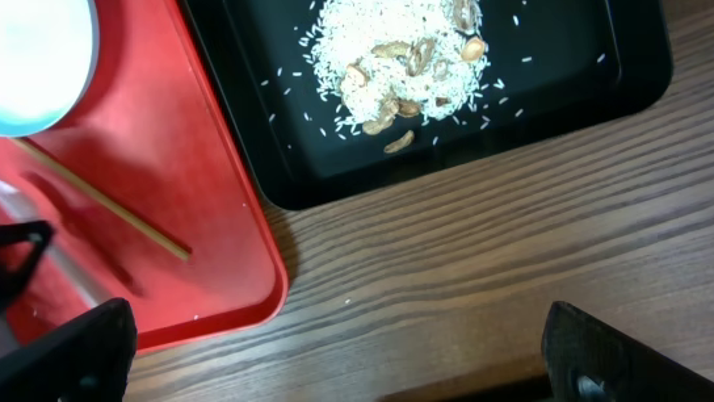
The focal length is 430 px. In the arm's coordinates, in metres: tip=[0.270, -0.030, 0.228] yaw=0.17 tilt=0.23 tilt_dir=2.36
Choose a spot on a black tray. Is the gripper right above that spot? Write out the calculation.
Black tray: at (586, 21)
Where the gripper would land: (383, 138)
Offset right in the picture: about 0.132 m
Offset up in the picture: about 0.082 m
Picture right, in the arm's axes = (cos(yaw), sin(yaw)) = (cos(0.17), sin(0.17)) = (0.986, 0.169)
Picture up, in the arm's axes = (-sin(yaw), cos(yaw)) = (-0.169, 0.986)
Move = offset right * picture right + offset up * picture up = 0.132 * (0.986, 0.169) + 0.082 * (-0.169, 0.986) = (0.116, 0.103) m
New position = tip + move = (0.270, -0.030) + (0.116, 0.103) = (0.386, 0.073) m
Length of the move = sqrt(0.116^2 + 0.103^2) = 0.155 m
Lined up (within 0.02 m)? 0.155 >= 0.02, so no
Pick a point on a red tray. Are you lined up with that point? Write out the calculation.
Red tray: at (142, 141)
Where the gripper would land: (383, 138)
Offset right in the picture: about -0.201 m
Offset up in the picture: about -0.009 m
Picture right, in the arm's axes = (cos(yaw), sin(yaw)) = (cos(0.17), sin(0.17)) = (0.986, 0.169)
Picture up, in the arm's axes = (-sin(yaw), cos(yaw)) = (-0.169, 0.986)
Move = offset right * picture right + offset up * picture up = -0.201 * (0.986, 0.169) + (-0.009) * (-0.169, 0.986) = (-0.197, -0.043) m
New position = tip + move = (0.270, -0.030) + (-0.197, -0.043) = (0.073, -0.073) m
Length of the move = sqrt((-0.197)^2 + (-0.043)^2) = 0.202 m
Lined up (within 0.02 m)? 0.202 >= 0.02, so no
